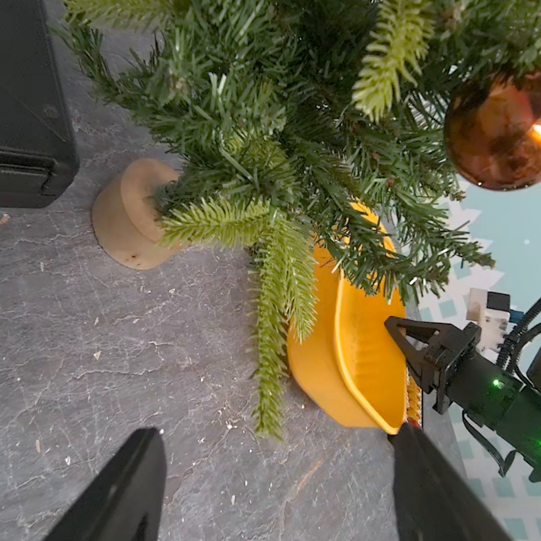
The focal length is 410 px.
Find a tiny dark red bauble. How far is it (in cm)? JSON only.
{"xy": [513, 128], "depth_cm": 14.9}
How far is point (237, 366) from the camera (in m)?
0.407
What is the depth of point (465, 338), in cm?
46.0
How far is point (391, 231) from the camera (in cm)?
23.7
